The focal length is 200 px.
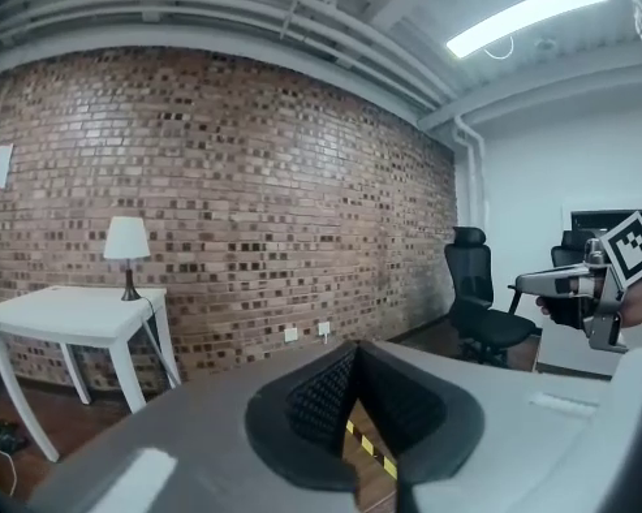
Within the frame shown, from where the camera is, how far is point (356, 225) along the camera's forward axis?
1.513m

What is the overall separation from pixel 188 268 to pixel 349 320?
118.3 cm

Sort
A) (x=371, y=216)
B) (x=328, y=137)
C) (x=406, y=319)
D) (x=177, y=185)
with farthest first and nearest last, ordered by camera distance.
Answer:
(x=406, y=319) > (x=371, y=216) > (x=328, y=137) > (x=177, y=185)

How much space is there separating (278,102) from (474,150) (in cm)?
222.0

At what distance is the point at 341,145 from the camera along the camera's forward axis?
55.47 inches

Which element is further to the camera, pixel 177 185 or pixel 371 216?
pixel 371 216

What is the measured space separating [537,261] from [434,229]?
1.216 m

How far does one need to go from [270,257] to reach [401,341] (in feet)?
5.021

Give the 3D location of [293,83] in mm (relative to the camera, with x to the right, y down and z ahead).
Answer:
(-256, -1290, 1194)

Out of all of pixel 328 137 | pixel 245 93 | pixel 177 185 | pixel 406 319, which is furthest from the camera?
pixel 406 319

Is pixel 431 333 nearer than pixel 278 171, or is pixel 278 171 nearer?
pixel 278 171

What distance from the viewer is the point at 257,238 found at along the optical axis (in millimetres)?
1207

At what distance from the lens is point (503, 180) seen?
1.558 metres

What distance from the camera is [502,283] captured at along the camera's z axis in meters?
1.671

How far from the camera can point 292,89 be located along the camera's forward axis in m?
1.195

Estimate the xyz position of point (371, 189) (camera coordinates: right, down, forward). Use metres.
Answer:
(0.419, -0.569, 1.558)

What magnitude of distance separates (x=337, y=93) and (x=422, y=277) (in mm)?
1978

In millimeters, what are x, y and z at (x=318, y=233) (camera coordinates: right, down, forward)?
(-20, -160, 1380)

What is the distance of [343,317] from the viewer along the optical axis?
151.0 centimetres

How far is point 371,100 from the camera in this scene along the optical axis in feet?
4.893

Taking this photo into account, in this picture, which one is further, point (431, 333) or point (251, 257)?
point (431, 333)

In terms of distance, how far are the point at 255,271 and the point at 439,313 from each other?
2.151m

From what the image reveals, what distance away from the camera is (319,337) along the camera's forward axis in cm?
142.8
